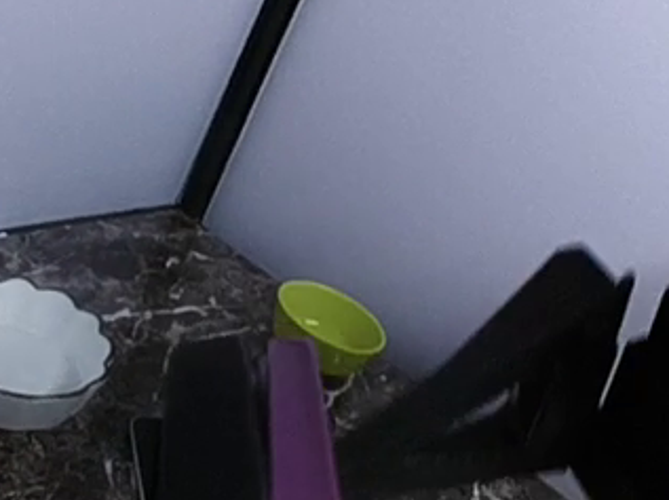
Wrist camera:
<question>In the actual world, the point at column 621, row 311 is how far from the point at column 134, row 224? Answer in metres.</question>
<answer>Roughly 0.690 meters.</answer>
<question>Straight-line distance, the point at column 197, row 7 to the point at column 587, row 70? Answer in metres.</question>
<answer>Approximately 0.422 meters.</answer>
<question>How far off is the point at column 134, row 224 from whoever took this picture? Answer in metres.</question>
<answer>Looks like 0.789 meters.</answer>
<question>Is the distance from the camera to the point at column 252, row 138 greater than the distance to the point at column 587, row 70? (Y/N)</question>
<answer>Y.</answer>
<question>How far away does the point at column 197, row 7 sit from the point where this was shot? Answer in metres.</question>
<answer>Estimated at 0.764 meters.</answer>
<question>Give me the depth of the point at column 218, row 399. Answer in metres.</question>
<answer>About 0.073 meters.</answer>
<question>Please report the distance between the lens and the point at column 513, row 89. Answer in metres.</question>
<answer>Depth: 0.762 meters.</answer>
